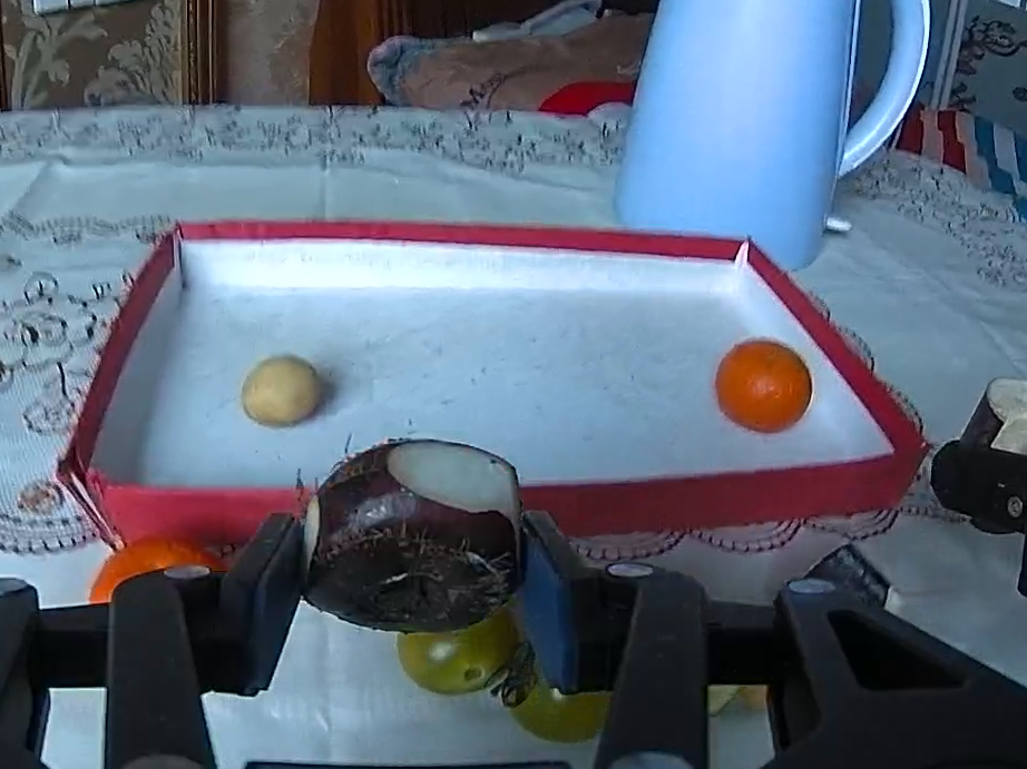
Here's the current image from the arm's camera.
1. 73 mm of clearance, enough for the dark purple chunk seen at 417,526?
yes
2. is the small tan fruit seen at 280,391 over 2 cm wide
yes
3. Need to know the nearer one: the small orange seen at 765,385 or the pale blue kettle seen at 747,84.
The closer one is the small orange.
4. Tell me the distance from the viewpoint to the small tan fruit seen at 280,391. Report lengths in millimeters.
That's 320 mm.
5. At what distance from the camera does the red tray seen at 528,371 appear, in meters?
Somewhere near 0.38 m.
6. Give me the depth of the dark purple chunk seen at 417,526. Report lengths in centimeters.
13 cm or so.
